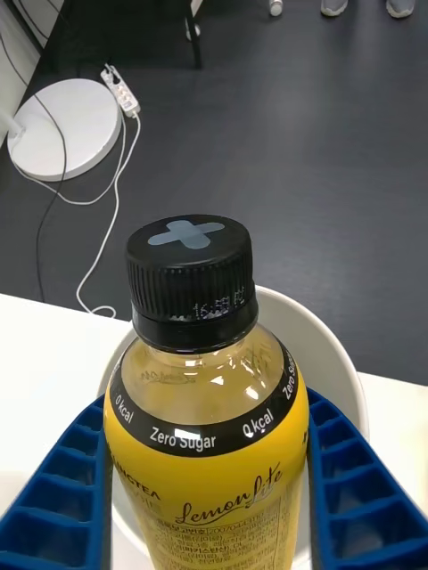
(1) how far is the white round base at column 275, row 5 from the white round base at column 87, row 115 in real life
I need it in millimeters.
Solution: distance from the white round base at column 87, row 115 to the white round base at column 275, row 5 is roughly 1012 mm
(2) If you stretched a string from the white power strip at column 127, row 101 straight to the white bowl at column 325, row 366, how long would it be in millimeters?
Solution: As the crow flies, the white power strip at column 127, row 101 to the white bowl at column 325, row 366 is 1667 mm.
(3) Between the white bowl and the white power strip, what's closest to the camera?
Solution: Comparing how far the white bowl and the white power strip are from the camera, the nearer is the white bowl.
